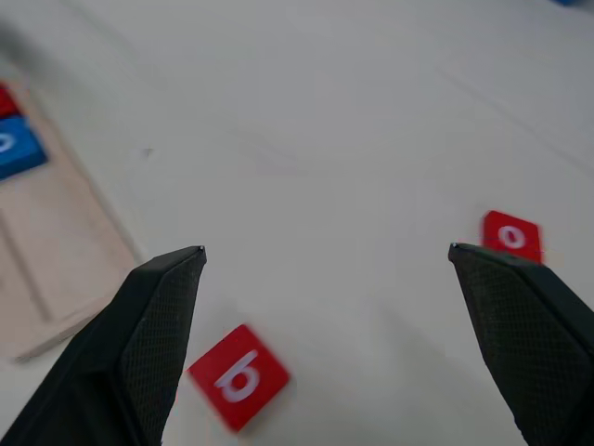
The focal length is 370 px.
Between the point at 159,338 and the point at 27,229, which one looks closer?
the point at 159,338

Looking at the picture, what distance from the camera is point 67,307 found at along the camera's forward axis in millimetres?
158

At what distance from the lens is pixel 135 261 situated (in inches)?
6.86

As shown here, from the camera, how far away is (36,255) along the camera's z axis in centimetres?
17.0

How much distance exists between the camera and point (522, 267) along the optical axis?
0.250ft

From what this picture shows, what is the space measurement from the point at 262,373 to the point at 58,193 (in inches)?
5.63

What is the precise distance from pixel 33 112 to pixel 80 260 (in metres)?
0.110

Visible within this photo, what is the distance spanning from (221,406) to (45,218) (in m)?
0.130

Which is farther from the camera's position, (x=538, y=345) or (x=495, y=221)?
(x=495, y=221)

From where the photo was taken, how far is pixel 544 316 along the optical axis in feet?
0.215

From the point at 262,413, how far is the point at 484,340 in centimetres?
9.4

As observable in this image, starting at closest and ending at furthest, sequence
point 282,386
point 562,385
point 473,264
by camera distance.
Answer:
point 562,385
point 473,264
point 282,386

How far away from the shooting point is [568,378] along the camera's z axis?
60 mm

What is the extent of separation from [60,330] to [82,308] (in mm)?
12

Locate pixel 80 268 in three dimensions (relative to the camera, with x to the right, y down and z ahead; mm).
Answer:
(-99, 21, 169)

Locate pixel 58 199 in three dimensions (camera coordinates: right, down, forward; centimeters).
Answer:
(-12.2, -1.2, 18.9)

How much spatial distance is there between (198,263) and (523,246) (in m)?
0.172

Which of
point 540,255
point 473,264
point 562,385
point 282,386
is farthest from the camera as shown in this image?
point 540,255

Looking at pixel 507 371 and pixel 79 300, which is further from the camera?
pixel 79 300

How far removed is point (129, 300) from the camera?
6.8 cm

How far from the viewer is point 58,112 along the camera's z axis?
0.221 metres

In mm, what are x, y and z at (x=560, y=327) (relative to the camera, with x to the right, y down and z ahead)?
(46, 18, 62)

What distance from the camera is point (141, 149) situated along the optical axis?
0.217m
